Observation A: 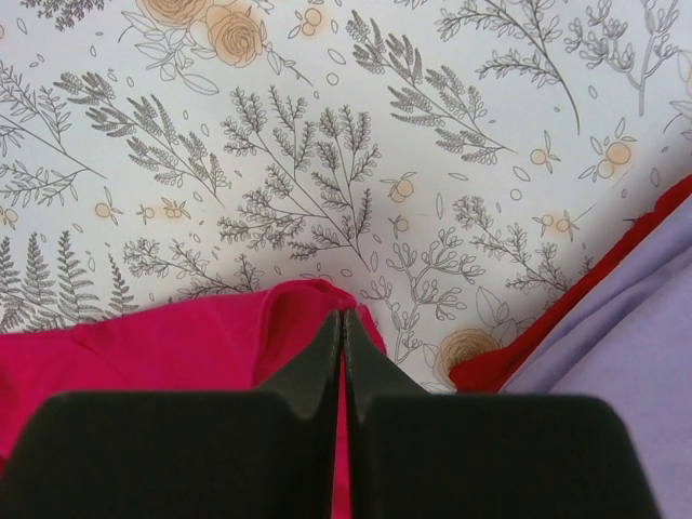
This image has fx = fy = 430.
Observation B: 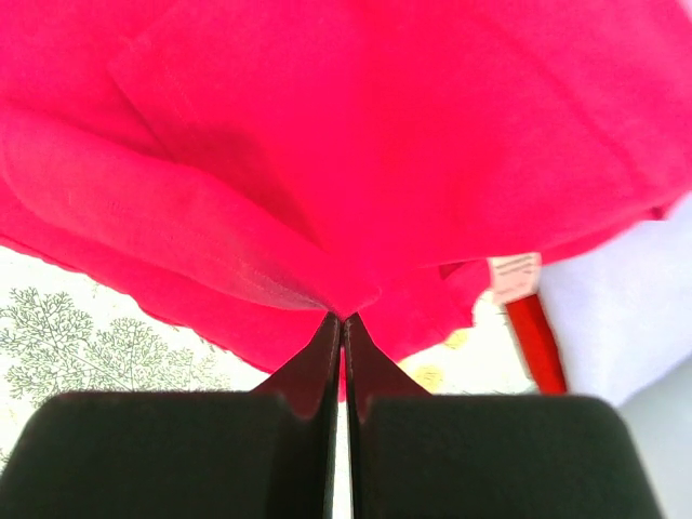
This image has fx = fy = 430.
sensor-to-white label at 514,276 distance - 20.3 centimetres
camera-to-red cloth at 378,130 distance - 21.4 centimetres
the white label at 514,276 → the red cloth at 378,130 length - 9.8 centimetres
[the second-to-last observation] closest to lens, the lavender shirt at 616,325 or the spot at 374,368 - the spot at 374,368
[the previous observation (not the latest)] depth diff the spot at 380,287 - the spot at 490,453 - 21.4 centimetres
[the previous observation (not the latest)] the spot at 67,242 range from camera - 24.8 centimetres
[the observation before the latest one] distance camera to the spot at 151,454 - 3.1 centimetres
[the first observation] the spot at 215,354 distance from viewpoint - 24.3 centimetres
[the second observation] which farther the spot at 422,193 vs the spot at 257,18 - the spot at 422,193
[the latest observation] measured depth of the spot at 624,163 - 18.7 centimetres
